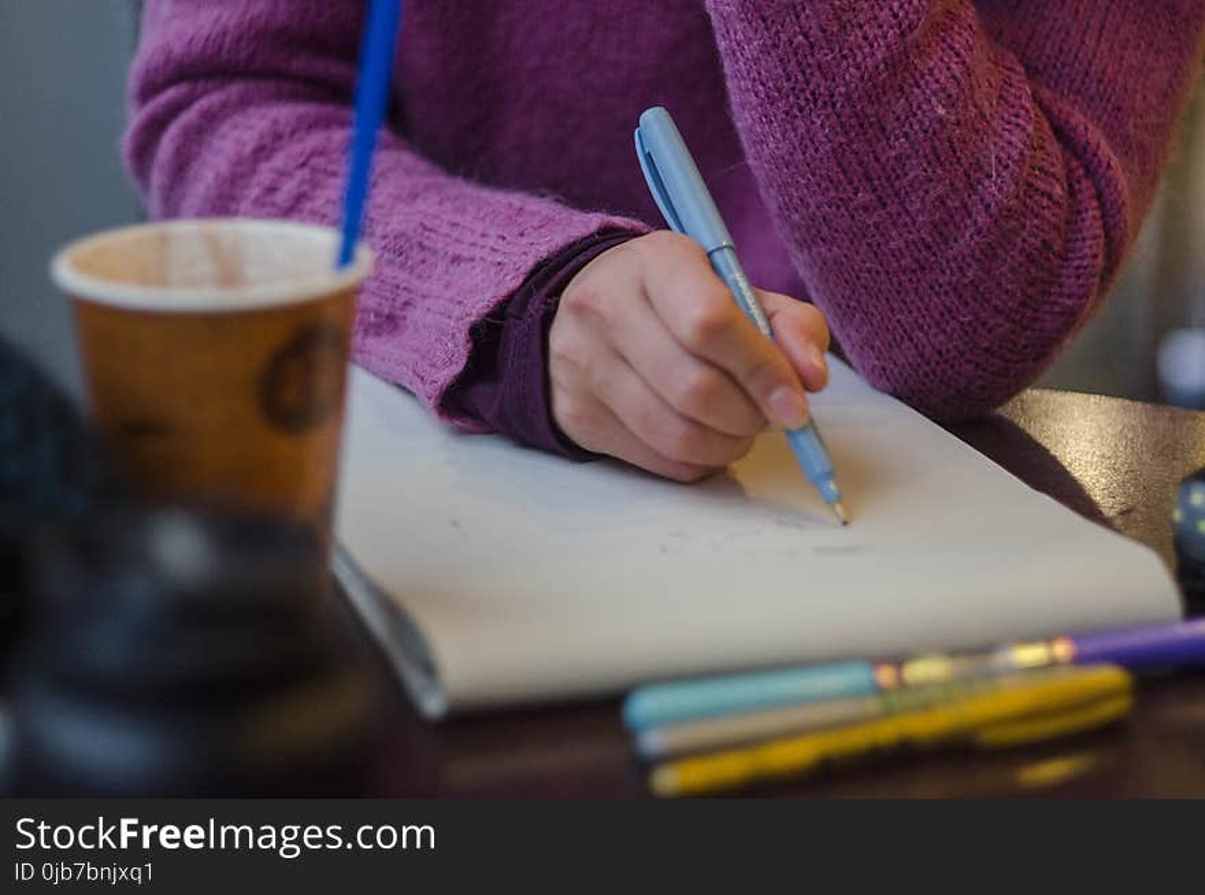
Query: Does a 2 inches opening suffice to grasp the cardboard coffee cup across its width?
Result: No.
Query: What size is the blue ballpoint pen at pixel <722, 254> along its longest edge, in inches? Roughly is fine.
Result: 6 inches.
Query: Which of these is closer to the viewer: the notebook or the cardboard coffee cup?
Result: The cardboard coffee cup.
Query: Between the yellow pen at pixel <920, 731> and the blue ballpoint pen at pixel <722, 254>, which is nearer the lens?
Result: The yellow pen.
